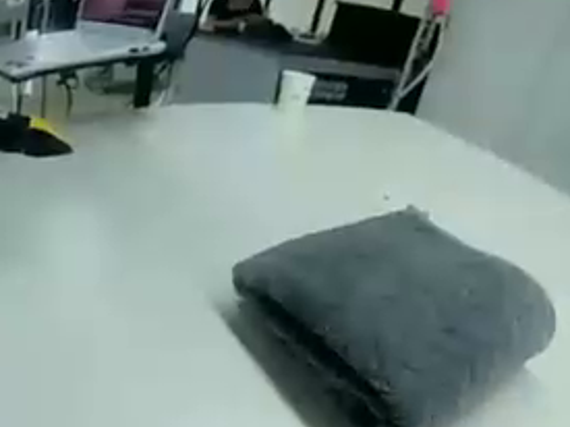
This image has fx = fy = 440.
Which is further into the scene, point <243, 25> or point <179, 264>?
Point <243, 25>.
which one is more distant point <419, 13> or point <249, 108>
Point <419, 13>.
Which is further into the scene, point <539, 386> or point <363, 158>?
Point <363, 158>.
